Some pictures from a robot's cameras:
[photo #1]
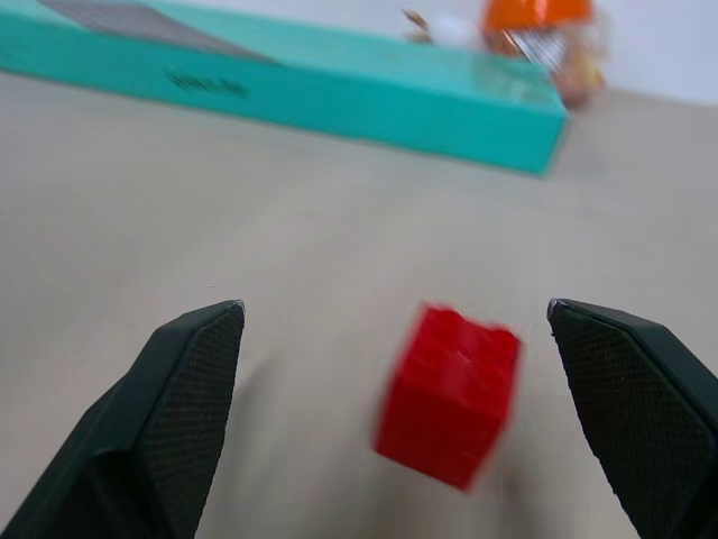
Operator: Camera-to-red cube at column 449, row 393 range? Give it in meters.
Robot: Approximately 0.101 metres.
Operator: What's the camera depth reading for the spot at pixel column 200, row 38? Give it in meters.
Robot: Approximately 0.315 metres.
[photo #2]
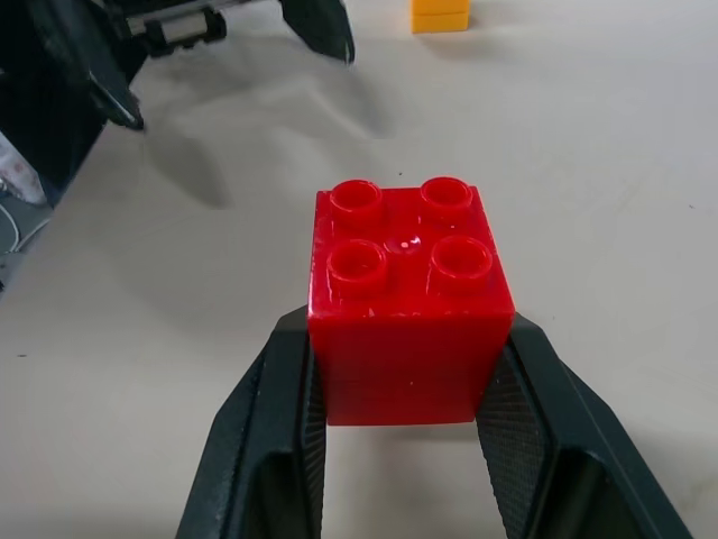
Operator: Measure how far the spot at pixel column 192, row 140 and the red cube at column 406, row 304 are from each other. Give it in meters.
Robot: Approximately 0.164 metres.
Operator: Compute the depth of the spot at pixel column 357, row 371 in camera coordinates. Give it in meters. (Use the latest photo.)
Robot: Approximately 0.077 metres.
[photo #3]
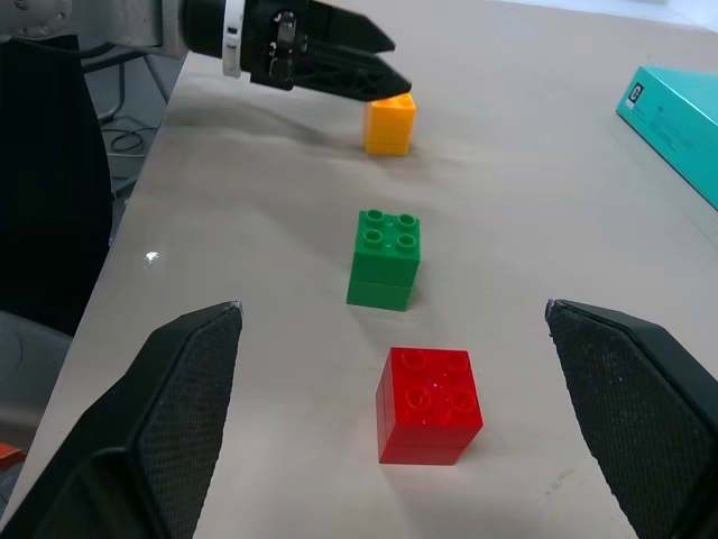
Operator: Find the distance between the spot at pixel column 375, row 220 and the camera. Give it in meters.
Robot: Approximately 0.213 metres.
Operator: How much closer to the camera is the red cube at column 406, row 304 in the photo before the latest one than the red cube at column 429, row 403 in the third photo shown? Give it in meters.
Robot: 0.084 metres.
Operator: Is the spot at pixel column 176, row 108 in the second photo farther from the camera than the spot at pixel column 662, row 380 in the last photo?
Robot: Yes.
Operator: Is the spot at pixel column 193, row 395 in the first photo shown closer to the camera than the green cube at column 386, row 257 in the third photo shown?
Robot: Yes.
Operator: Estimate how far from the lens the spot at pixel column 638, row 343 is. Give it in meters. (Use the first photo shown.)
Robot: Approximately 0.073 metres.
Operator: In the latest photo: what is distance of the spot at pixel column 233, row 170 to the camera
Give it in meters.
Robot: Approximately 0.284 metres.
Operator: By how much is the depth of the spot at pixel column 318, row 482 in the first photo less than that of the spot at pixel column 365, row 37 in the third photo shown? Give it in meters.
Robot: 0.166 metres.
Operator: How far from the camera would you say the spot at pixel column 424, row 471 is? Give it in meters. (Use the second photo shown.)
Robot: Approximately 0.092 metres.
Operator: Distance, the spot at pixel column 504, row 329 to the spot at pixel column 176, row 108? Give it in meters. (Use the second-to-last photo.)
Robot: Approximately 0.201 metres.
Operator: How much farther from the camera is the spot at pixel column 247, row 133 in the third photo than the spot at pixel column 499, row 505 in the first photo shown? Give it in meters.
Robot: 0.205 metres.
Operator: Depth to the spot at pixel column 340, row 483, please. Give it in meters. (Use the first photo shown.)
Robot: Approximately 0.114 metres.
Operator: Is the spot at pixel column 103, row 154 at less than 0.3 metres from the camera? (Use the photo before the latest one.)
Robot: Yes.
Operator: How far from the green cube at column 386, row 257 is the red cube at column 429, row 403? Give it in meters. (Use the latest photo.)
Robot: Approximately 0.075 metres.
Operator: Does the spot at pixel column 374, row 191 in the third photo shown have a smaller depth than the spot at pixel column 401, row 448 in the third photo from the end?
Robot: No.
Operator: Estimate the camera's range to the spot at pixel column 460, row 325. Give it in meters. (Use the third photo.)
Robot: Approximately 0.221 metres.
